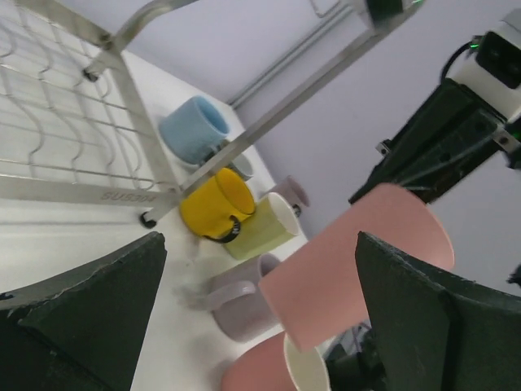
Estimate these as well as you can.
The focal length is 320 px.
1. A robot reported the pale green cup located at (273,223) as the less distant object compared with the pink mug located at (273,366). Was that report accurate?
no
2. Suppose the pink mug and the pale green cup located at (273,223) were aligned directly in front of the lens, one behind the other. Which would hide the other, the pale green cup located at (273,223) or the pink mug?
the pink mug
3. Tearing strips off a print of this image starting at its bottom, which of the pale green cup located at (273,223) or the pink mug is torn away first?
the pink mug
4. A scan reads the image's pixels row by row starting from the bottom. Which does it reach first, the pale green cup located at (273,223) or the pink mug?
the pink mug
